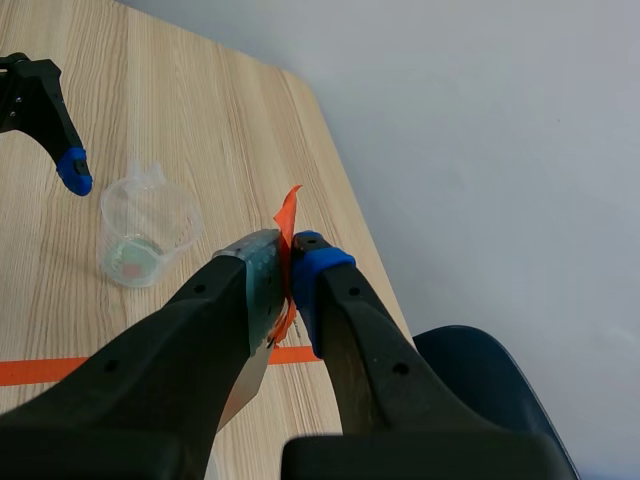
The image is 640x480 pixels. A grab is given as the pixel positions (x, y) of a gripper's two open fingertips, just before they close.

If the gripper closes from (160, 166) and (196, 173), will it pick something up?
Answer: No

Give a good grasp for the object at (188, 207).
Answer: [[72, 206], [140, 223]]

